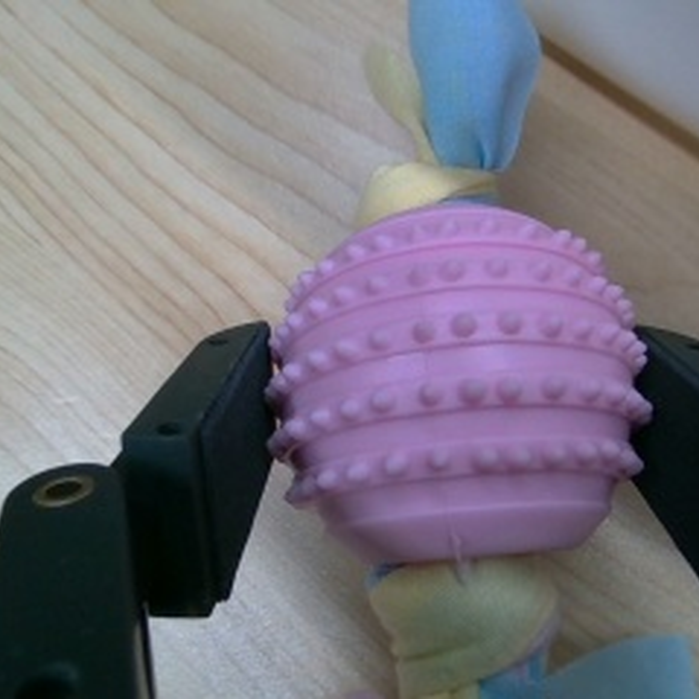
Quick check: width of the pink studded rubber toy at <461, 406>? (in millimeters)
52 mm
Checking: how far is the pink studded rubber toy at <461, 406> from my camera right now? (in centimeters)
7.4 cm
